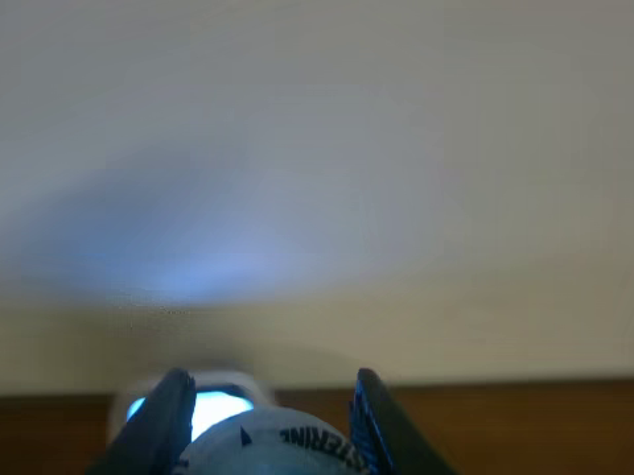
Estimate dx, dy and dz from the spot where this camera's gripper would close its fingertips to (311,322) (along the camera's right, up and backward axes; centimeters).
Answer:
(0.6, -1.7, -16.9)

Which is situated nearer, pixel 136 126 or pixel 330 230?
pixel 136 126

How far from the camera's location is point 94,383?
1.043ft

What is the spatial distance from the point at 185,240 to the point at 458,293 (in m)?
0.151

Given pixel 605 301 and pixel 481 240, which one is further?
pixel 605 301

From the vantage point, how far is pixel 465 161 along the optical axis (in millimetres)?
183

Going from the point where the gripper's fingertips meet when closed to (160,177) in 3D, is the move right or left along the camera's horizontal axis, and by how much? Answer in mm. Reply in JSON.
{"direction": "left", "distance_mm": 58}

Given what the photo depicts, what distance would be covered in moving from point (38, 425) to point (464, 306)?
12.80 inches

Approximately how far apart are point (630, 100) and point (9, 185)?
0.254 metres

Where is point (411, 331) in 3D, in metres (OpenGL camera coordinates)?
(0.058, -0.058, -0.273)

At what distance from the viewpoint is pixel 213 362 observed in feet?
0.973

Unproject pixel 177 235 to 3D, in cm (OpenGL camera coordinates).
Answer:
(-6.9, 0.1, -20.7)

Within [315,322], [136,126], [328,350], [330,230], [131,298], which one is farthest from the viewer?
[328,350]

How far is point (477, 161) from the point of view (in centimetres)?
18.3

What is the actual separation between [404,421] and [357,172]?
127mm

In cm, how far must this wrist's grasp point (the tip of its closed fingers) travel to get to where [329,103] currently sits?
10.9

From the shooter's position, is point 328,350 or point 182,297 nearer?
point 182,297

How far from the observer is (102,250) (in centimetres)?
21.2

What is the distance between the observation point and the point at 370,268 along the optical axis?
22.9cm

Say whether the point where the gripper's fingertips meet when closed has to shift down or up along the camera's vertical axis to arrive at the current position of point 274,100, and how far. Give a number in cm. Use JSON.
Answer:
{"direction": "up", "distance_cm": 8.6}

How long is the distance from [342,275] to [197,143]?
10.6 cm

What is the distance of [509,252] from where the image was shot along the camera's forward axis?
22.4 cm

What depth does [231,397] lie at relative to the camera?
0.746 feet

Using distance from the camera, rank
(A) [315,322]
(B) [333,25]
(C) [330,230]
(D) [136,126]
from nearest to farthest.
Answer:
(B) [333,25]
(D) [136,126]
(C) [330,230]
(A) [315,322]

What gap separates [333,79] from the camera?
154 mm

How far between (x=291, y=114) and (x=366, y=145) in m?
0.033

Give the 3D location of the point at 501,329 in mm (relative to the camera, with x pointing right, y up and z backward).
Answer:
(111, -56, -273)
